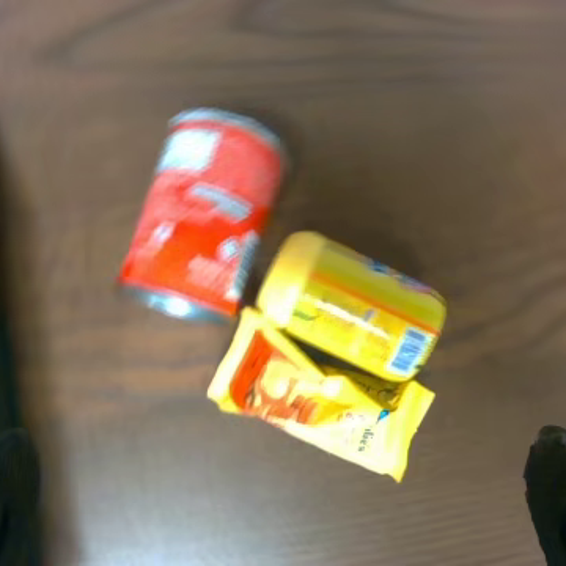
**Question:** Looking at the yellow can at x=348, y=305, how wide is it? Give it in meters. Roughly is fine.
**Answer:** 0.05

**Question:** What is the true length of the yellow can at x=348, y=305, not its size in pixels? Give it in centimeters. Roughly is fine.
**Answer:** 9

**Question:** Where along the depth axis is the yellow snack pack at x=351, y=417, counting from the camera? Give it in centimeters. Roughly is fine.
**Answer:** 27

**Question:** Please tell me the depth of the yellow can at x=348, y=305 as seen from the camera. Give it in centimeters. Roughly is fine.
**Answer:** 26

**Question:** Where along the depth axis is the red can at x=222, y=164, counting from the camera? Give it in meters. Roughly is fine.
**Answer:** 0.27

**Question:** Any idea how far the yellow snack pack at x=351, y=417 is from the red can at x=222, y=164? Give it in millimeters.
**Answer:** 149

